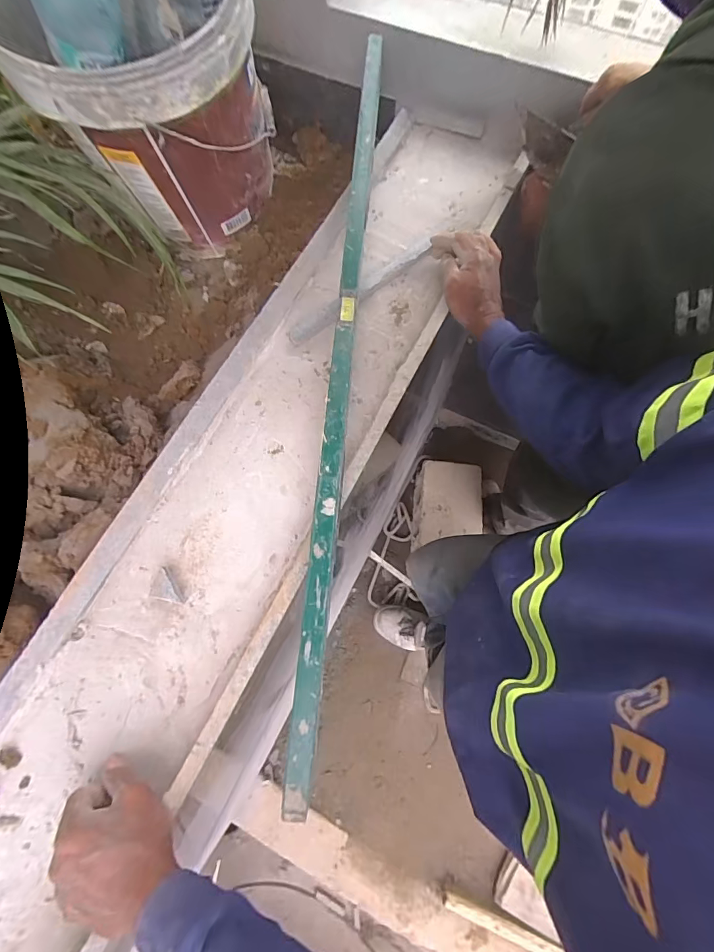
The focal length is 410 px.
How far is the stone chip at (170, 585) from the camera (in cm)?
47.0
